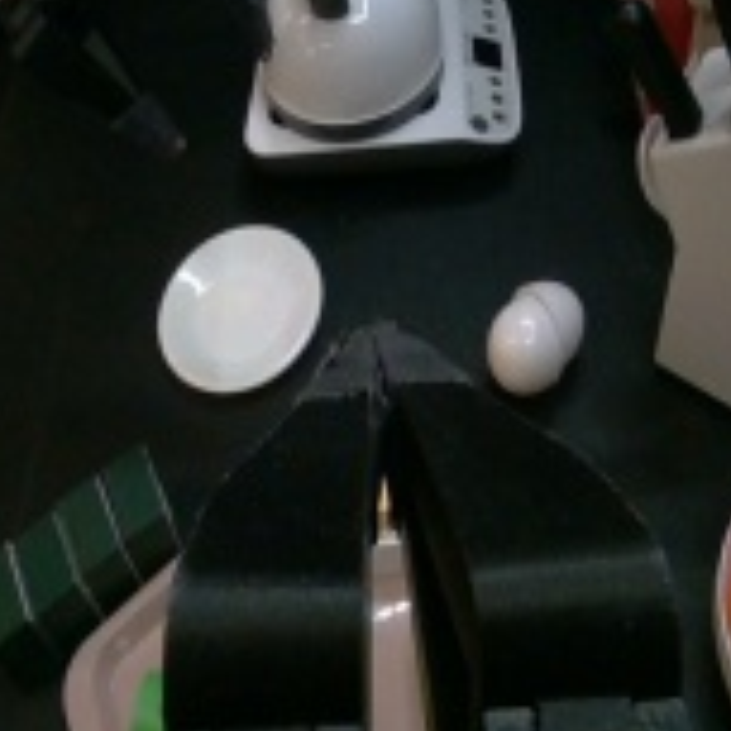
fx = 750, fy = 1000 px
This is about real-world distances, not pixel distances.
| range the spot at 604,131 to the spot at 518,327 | 18.1 centimeters. |
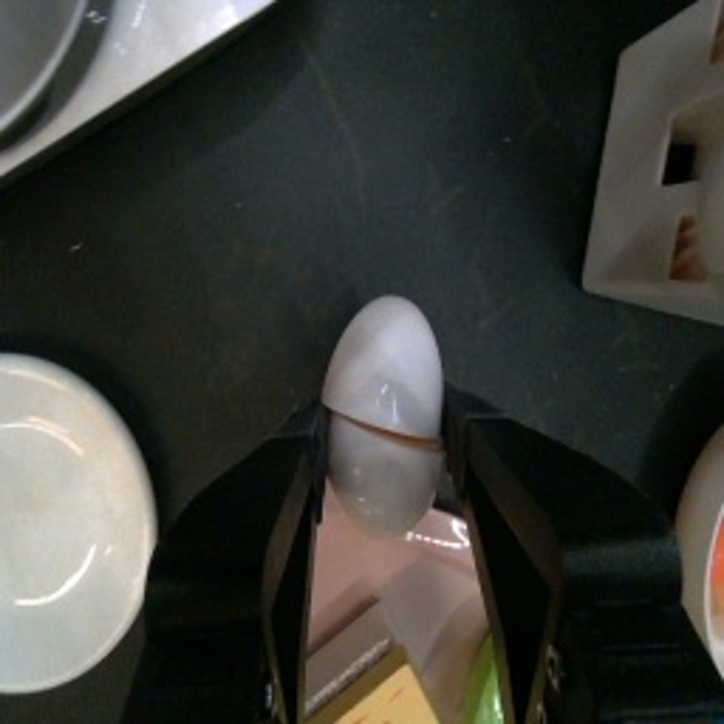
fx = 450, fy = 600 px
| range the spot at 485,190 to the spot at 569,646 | 15.3 centimeters. |
